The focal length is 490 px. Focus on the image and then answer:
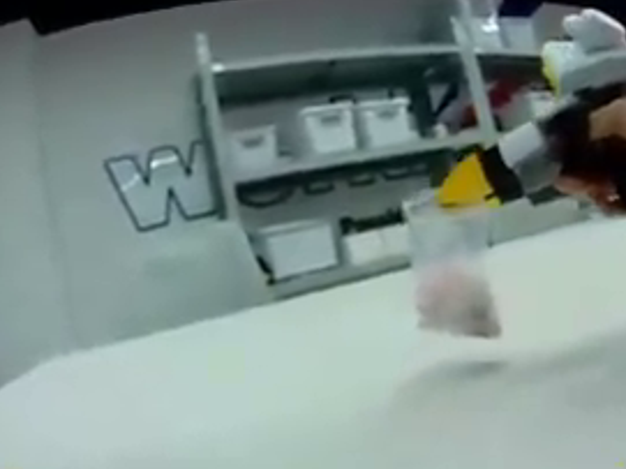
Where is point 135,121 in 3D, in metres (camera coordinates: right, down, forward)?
(-1.108, -0.718, 2.857)

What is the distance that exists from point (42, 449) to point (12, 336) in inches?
94.22

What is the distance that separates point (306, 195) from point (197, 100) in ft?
3.072

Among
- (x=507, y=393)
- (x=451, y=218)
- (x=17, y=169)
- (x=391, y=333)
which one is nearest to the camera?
(x=507, y=393)

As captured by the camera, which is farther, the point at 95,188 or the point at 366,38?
the point at 366,38

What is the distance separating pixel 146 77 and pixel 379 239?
1798mm

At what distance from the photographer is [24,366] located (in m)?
2.275

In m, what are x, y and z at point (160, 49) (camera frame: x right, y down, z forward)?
(-1.006, -1.232, 2.963)

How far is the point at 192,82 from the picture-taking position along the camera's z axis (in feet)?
9.859

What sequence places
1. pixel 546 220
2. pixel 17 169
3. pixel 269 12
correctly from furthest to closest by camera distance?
pixel 269 12
pixel 17 169
pixel 546 220

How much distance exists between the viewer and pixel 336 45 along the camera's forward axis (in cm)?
333.5

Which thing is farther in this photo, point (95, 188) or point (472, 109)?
point (472, 109)

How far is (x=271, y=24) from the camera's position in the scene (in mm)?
3216

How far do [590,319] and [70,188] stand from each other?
2.879 meters

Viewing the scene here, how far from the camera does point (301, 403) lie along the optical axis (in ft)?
1.265

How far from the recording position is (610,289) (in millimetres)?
504

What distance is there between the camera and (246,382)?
0.490 metres

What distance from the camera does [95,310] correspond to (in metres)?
2.649

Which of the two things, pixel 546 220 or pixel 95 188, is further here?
pixel 95 188

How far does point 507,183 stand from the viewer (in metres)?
0.329

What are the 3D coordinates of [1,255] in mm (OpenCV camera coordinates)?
(-1726, 82, 2304)

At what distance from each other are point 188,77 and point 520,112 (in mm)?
2187

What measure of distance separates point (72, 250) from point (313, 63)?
1.747m
